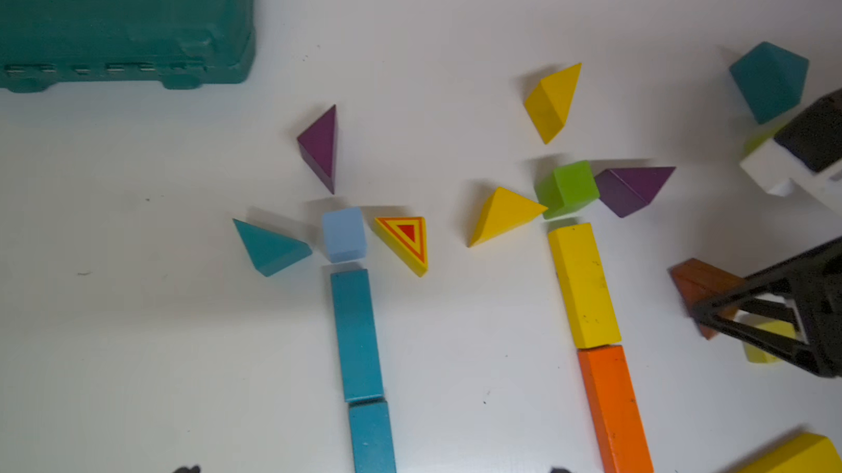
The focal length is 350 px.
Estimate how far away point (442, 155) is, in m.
0.30
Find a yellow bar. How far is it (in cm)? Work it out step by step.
Location: (584, 283)
Opposite edges: (562, 292), (605, 281)
Size in pixels = √((605 − 562)² + (292 − 281)²) = 44 px
Physical size ≈ 3.4 cm
Distance = focal length × physical size / size in pixels = 350 × 3.4 / 44 = 27.0 cm
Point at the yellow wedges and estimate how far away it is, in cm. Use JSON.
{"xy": [502, 216], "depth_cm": 26.4}
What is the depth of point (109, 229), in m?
0.28
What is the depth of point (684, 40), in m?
0.32
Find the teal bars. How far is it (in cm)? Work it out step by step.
Location: (354, 334)
Opposite edges: (337, 338), (376, 333)
Size in pixels = √((376 − 337)² + (338 − 333)²) = 39 px
Physical size ≈ 2.9 cm
Distance = focal length × physical size / size in pixels = 350 × 2.9 / 39 = 26.0 cm
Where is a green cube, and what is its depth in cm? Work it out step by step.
Location: (569, 185)
Opposite edges: (559, 167), (573, 213)
Size in pixels = √((573 − 559)² + (213 − 167)²) = 48 px
Physical size ≈ 3.5 cm
Distance = focal length × physical size / size in pixels = 350 × 3.5 / 48 = 25.5 cm
